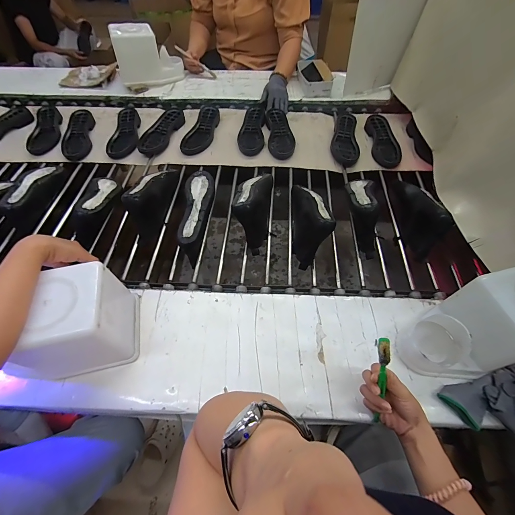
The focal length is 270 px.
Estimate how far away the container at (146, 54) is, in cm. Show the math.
Edge pixels: (108, 25), (184, 77)
Actual size ≈ 35.8 cm
Size in the image = √((184 − 108)² + (77 − 25)²) = 92 px
Depth = focal length × actual size ÷ size in the image = 270 × 35.8 ÷ 92 = 105.1 cm
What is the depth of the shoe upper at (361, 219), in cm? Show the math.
Edge pixels: (355, 180), (371, 258)
Actual size ≈ 20.8 cm
Size in the image = √((371 − 355)² + (258 − 180)²) = 80 px
Depth = focal length × actual size ÷ size in the image = 270 × 20.8 ÷ 80 = 70.2 cm
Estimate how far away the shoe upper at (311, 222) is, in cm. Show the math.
Edge pixels: (303, 187), (304, 270)
Actual size ≈ 21.8 cm
Size in the image = √((304 − 303)² + (270 − 187)²) = 83 px
Depth = focal length × actual size ÷ size in the image = 270 × 21.8 ÷ 83 = 70.9 cm
